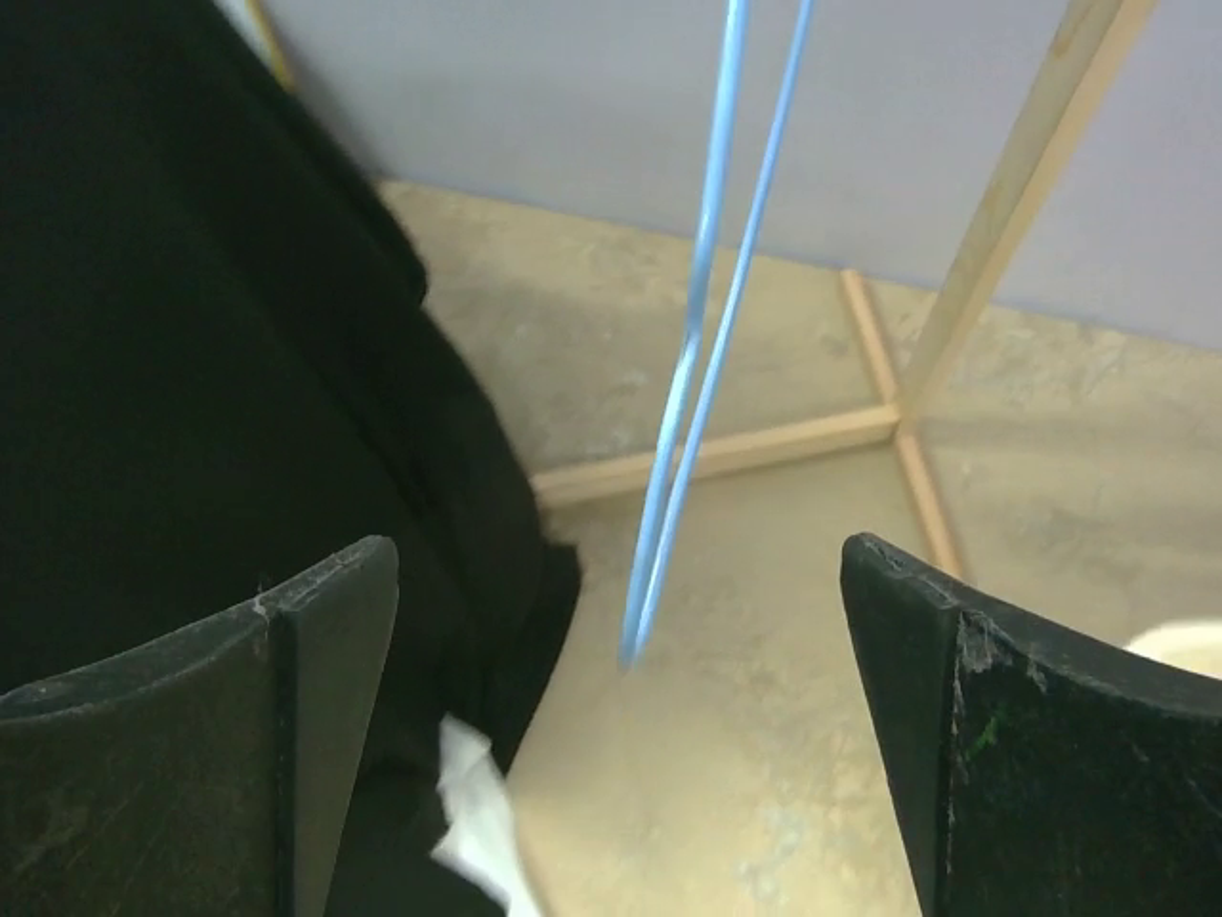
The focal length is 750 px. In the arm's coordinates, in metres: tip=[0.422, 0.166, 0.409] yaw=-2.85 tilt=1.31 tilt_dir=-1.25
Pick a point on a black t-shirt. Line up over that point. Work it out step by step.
Black t-shirt: pixel (191, 383)
Spot straight below the gripper: (703, 721)
Offset right in the picture ≈ -0.185 m
Offset up in the picture ≈ 0.106 m
Picture right, in the arm's axes = (cos(yaw), sin(yaw)) = (cos(-2.85), sin(-2.85)) = (-0.958, -0.287)
Picture up, in the arm's axes = (-sin(yaw), cos(yaw)) = (0.287, -0.958)
Move = offset right × picture right + offset up × picture up = -0.185 × (-0.958, -0.287) + 0.106 × (0.287, -0.958) = (0.208, -0.048) m
Goal = tip + move = (0.422, 0.166) + (0.208, -0.048) = (0.630, 0.118) m
Length of the move = √(0.208² + (-0.048)²) = 0.213 m
Lined up before the move (within 0.02 m)? 0.213 ≥ 0.02, so no
